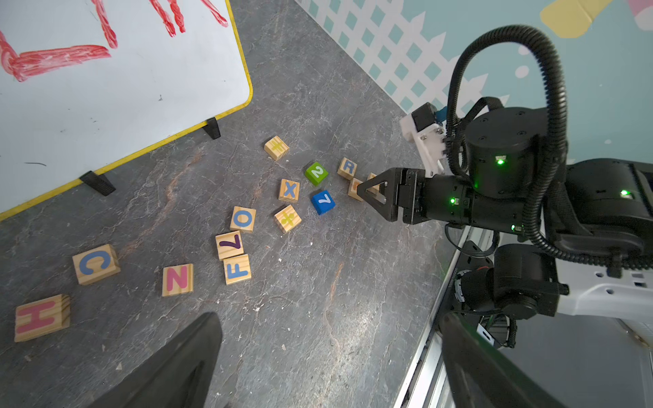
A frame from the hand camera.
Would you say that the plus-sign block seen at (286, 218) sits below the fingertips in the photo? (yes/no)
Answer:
No
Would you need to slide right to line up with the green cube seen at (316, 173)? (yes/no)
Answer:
No
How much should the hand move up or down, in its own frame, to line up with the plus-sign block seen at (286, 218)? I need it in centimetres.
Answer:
9 centimetres down
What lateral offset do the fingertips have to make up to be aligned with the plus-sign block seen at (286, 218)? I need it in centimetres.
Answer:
6 centimetres to the left
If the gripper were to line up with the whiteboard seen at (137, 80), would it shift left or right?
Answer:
Left
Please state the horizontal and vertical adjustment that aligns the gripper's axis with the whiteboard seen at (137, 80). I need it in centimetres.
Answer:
23 centimetres to the left, 8 centimetres up
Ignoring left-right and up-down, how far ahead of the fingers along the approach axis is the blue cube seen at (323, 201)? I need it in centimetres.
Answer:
27 centimetres
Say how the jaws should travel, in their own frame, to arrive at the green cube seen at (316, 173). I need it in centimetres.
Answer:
2 centimetres to the left, 5 centimetres down, 31 centimetres forward
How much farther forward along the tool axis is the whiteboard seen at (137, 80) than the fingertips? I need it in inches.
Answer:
9 inches
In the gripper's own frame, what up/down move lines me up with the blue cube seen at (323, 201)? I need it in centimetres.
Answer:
9 centimetres down
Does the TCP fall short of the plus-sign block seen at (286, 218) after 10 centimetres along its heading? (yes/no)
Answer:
Yes
